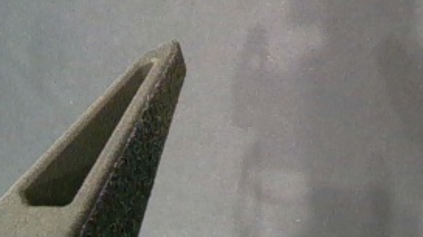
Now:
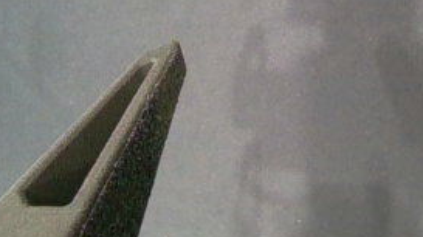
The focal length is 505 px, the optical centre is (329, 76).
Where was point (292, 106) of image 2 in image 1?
[291, 105]
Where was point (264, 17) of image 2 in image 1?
[263, 17]
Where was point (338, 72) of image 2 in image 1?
[337, 71]
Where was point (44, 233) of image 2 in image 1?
on the gripper
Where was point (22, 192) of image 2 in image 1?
on the gripper
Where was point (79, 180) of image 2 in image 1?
on the gripper
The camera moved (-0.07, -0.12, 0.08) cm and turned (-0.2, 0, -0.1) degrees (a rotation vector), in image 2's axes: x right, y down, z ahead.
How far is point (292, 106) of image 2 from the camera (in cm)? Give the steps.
Same point in image 1: (291, 105)
Lens distortion: small
With the camera's turn undone = (291, 105) rotated by (0.2, 0, 0.1) degrees = (291, 103)
Parallax in y = 103 - 106 = -3 px, too small to triangulate
Estimated depth ≈ 25.5 cm
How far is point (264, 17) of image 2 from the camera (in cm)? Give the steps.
Same point in image 1: (263, 17)
Lens distortion: small
With the camera's turn undone = (263, 17) rotated by (0.2, 0, 0.1) degrees = (263, 15)
Parallax in y = 15 - 17 = -2 px, too small to triangulate
Estimated depth ≈ 24.7 cm
